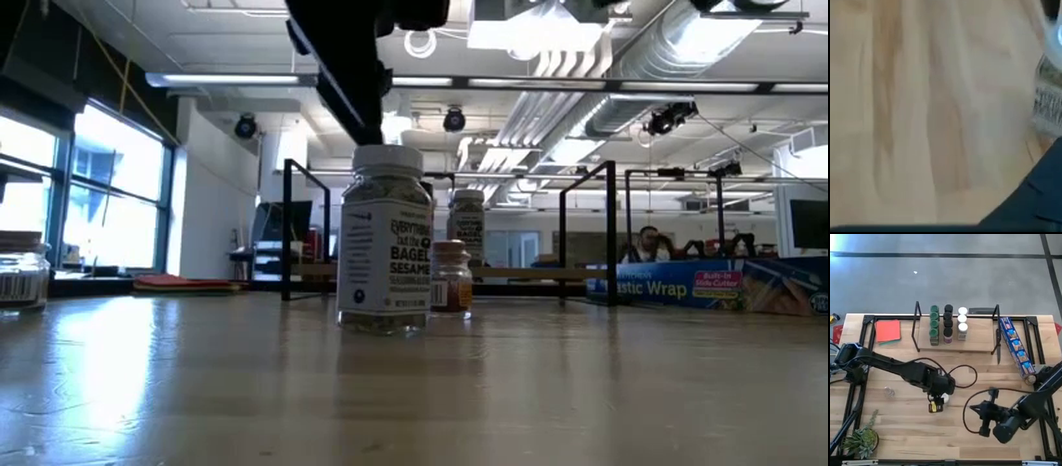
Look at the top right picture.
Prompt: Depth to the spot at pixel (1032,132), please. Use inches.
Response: 12.0 in from the camera.

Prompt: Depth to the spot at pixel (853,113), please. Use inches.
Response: 13.3 in from the camera.

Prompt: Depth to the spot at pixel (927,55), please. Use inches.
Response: 14.3 in from the camera.

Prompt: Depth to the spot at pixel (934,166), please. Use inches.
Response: 11.8 in from the camera.

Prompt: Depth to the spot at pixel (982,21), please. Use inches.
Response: 15.1 in from the camera.

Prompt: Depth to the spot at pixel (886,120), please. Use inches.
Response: 13.0 in from the camera.

